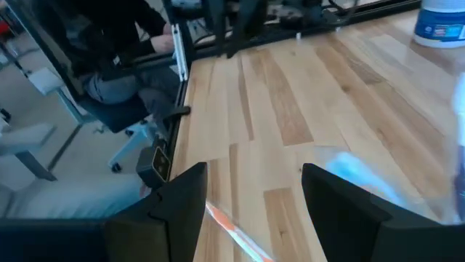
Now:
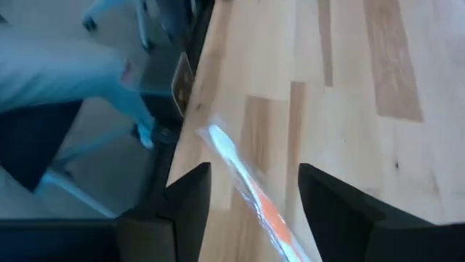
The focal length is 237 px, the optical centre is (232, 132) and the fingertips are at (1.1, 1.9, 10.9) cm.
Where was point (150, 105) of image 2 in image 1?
[144, 178]
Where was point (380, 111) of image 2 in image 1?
[285, 143]
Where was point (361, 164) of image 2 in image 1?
[277, 176]
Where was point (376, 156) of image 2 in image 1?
[286, 169]
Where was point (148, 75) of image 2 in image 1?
[140, 162]
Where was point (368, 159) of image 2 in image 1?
[281, 172]
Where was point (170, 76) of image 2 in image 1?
[151, 159]
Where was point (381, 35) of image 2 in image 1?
[280, 102]
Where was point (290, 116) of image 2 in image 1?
[230, 165]
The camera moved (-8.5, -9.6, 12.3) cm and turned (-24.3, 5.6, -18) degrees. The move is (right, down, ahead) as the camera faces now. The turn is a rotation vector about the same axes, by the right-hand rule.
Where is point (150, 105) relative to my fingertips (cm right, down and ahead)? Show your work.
In image 1: (144, 178)
Lens distortion: small
Corrected for the turn = (144, 178) rotated by (24.3, -5.6, 18) degrees = (119, 41)
Parallax in y = 41 - 105 = -64 px
Pixels from centre = 41 - 132 = -91 px
Depth = (focal length * move down - pixels from centre * move ahead) / parallax = (237 * (-9.6) - (-91) * 12.3) / (-64) = (-2275.2 - (-1119.3)) / (-64) = -1155.9 / (-64) = 18.1 cm
Right of the camera = (x - centre x) * depth / focal length = (150 - 232) * 18.1 / 237 = -6.3 cm
Down from the camera = (y - centre y) * depth / focal length = (105 - 132) * 18.1 / 237 = -2.1 cm
Offset = (right, down, depth) - fingertips = (-6.3, -2.1, 18.1) - (1.1, 1.9, 10.9) = (-7.4, -4.0, 7.2) cm
Would the fingertips close on that exact spot? no
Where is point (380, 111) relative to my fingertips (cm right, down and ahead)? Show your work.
In image 1: (285, 143)
Lens distortion: small
Corrected for the turn = (285, 143) rotated by (24.3, -5.6, 18) degrees = (274, 54)
Parallax in x = 274 - 380 = -106 px
Pixels from centre = 274 - 232 = 42 px
Depth = (focal length * move right - pixels from centre * move ahead) / parallax = (237 * (-8.5) - 42 * 12.3) / (-106) = (-2014.5 - 516.6) / (-106) = -2531.1 / (-106) = 23.9 cm
Right of the camera: about 15.1 cm
Down from the camera: about -2.1 cm
Offset = (right, down, depth) - fingertips = (15.1, -2.1, 23.9) - (1.1, 1.9, 10.9) = (14.0, -4.0, 13.0) cm
Would the fingertips close on that exact spot? no
